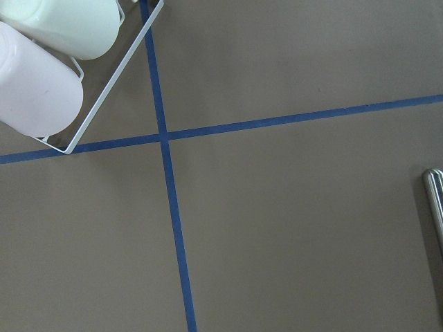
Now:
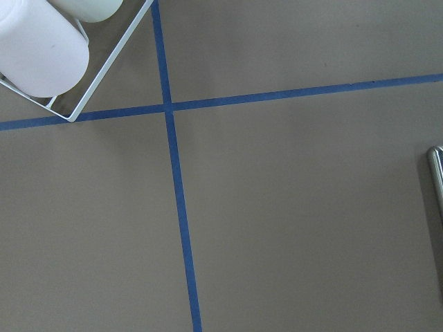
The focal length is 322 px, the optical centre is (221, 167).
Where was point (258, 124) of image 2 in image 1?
[253, 151]
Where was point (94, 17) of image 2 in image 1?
[88, 55]
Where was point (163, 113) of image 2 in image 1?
[159, 143]
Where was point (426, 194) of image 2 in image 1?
[423, 217]
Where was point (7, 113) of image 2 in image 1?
[4, 147]
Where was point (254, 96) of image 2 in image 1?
[249, 123]
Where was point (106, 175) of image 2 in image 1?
[103, 206]
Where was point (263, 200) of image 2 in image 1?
[260, 227]
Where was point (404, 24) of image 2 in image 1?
[396, 47]
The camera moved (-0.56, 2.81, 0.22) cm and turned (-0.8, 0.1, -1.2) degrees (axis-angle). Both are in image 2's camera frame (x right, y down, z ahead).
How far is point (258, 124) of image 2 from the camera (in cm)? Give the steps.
In image 1: (253, 151)
Lens distortion: small
With the camera's turn undone = (253, 151) rotated by (0.8, -0.1, 1.2) degrees = (253, 147)
Parallax in y = 147 - 124 = 23 px
Pixels from centre = 147 - 167 = -20 px
Depth = (focal length * move down - pixels from centre * move ahead) / parallax = (322 * 2.81 - (-20) * 0.22) / 23 = (904.82 - (-4.4)) / 23 = 909.22 / 23 = 39.5 cm
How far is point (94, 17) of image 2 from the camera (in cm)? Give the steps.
In image 1: (88, 55)
Lens distortion: small
With the camera's turn undone = (88, 55) rotated by (0.8, -0.1, 1.2) degrees = (89, 47)
Parallax in y = 47 - 17 = 30 px
Pixels from centre = 47 - 167 = -120 px
Depth = (focal length * move down - pixels from centre * move ahead) / parallax = (322 * 2.81 - (-120) * 0.22) / 30 = (904.82 - (-26.4)) / 30 = 931.22 / 30 = 31.0 cm
